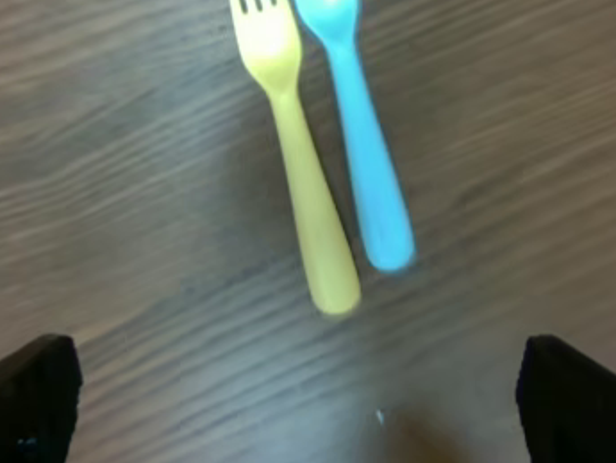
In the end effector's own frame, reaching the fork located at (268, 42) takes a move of 1 cm left, 1 cm up and 17 cm forward.
